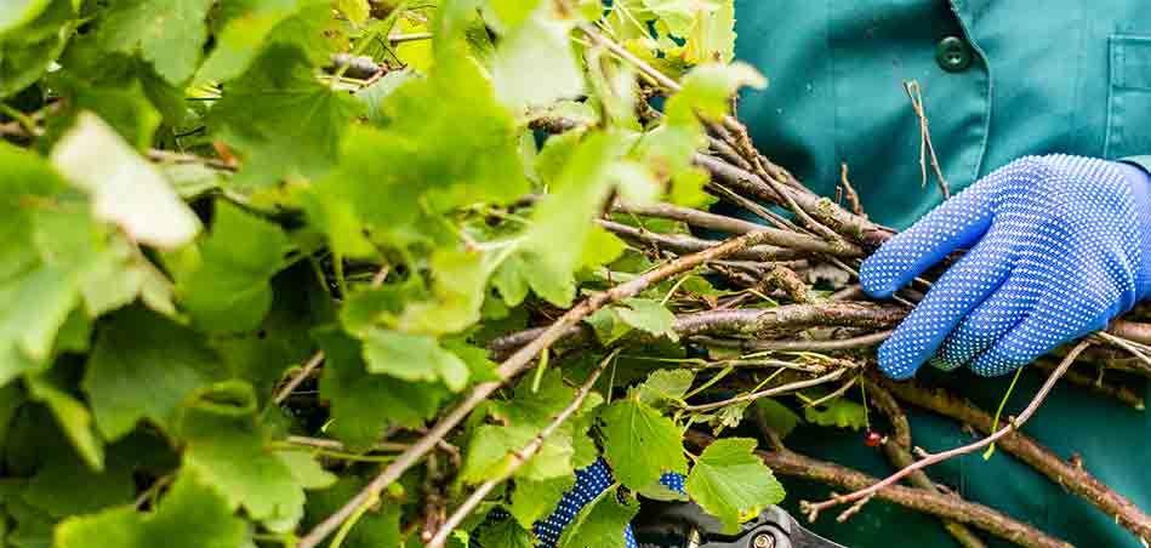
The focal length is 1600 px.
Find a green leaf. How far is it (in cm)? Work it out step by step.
Location: (564, 223)
Edges: (510, 303), (605, 135)
Span in the image = √((605 - 510)² + (303 - 135)²) = 193 px
True span ≈ 7.6 cm
Depth = focal length · true span / span in the image = 1600 · 7.6 / 193 = 63.0 cm
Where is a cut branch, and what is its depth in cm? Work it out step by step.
Location: (746, 327)
Edges: (488, 346), (906, 313)
Span in the image = √((906 - 488)² + (346 - 313)²) = 419 px
True span ≈ 25.1 cm
Depth = focal length · true span / span in the image = 1600 · 25.1 / 419 = 95.8 cm
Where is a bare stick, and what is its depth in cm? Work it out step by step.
Location: (964, 447)
Edges: (812, 518), (1090, 343)
Span in the image = √((1090 - 812)² + (518 - 343)²) = 328 px
True span ≈ 20.0 cm
Depth = focal length · true span / span in the image = 1600 · 20.0 / 328 = 97.6 cm
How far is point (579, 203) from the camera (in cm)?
62.1
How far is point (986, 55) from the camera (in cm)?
112.2
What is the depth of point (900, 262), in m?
0.989
